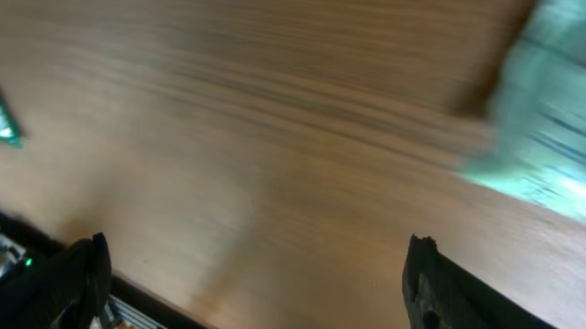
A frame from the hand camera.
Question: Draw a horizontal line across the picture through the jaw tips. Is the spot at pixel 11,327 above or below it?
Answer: The spot at pixel 11,327 appears below the jaw tips in the picture.

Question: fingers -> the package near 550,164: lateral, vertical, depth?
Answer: Go 3.7 inches right, 0.4 inches up and 1.2 inches forward.

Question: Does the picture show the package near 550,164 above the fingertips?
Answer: Yes.

